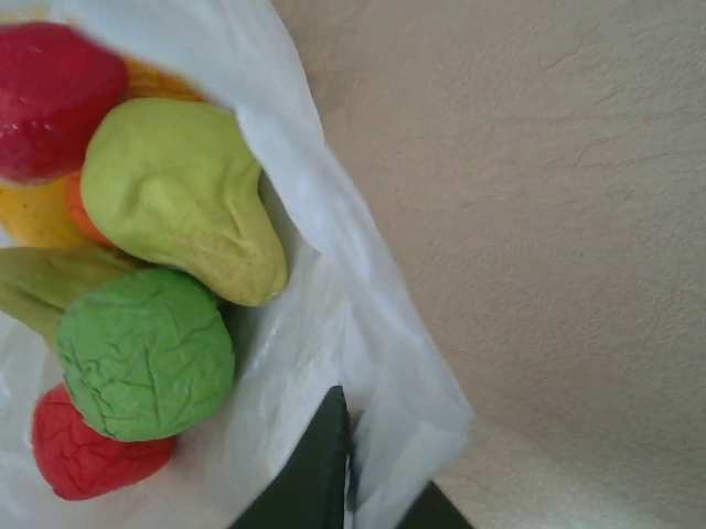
the spot at [188, 420] vs the spot at [602, 194], which is further away

The spot at [188, 420].

Find the real distance, not the image one, between the spot at [602, 194] and the spot at [420, 56].

Around 7.6 cm.

Please tell me whether the spot at [356, 121] or the spot at [484, 285] is farther from the camera.

The spot at [356, 121].

How much distance separates the camera from the spot at [545, 359]?

Around 11.1 cm.

In this picture, how far from the camera is the spot at [475, 129]?

Around 13.0 cm.

